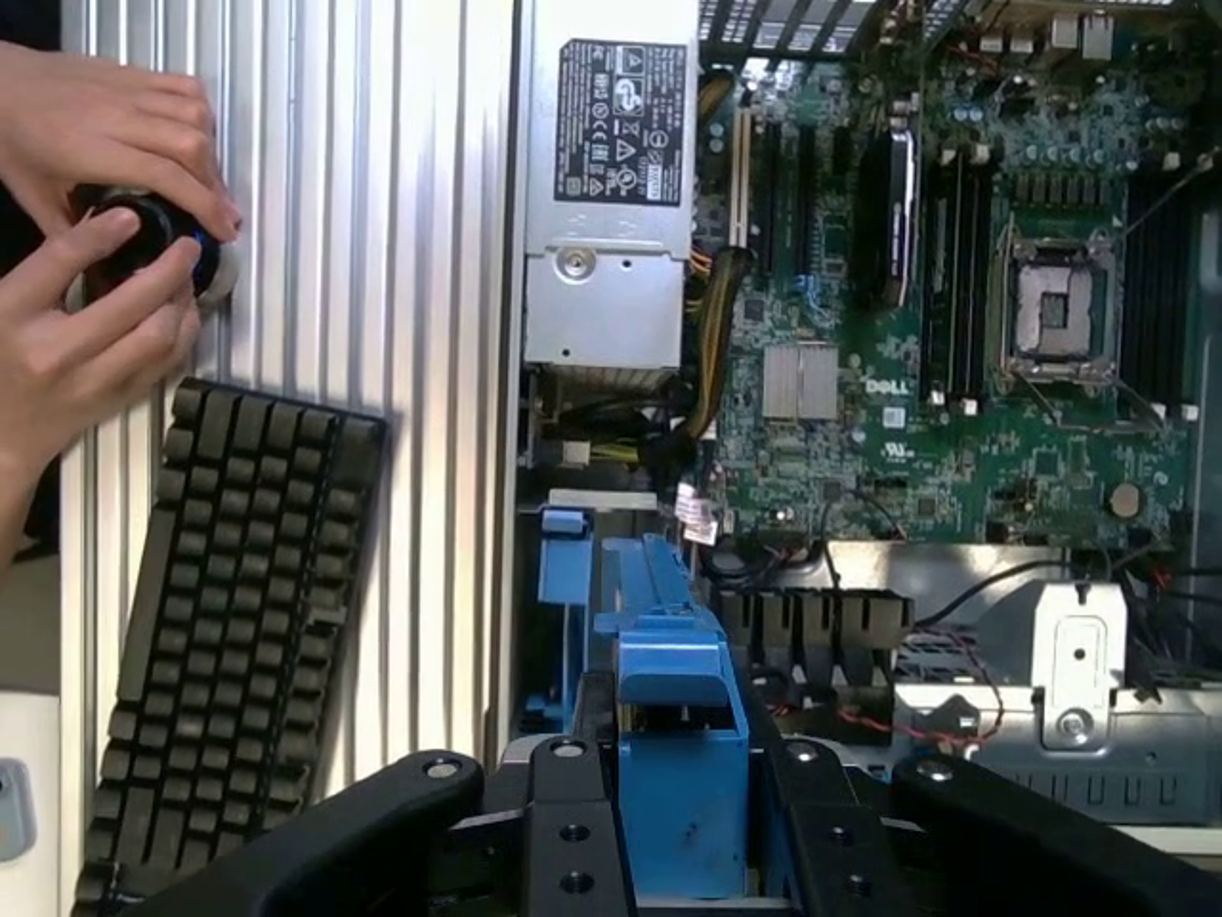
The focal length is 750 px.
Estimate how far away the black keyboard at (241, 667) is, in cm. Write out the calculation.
Physical span ≈ 12.1 cm
Opposite edges: (126, 645), (328, 685)
Span in the image = √((328 − 126)² + (685 − 645)²) = 206 px
Distance from the camera = focal length × physical span / span in the image = 750 × 12.1 / 206 = 44.1 cm
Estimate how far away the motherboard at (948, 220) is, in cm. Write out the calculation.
Physical span ≈ 29.7 cm
Opposite edges: (942, 542), (952, 45)
Span in the image = √((952 − 942)² + (542 − 45)²) = 497 px
Distance from the camera = focal length × physical span / span in the image = 750 × 29.7 / 497 = 44.8 cm
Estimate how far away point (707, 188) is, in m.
0.445
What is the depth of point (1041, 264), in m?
0.452
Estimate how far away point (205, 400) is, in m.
0.435
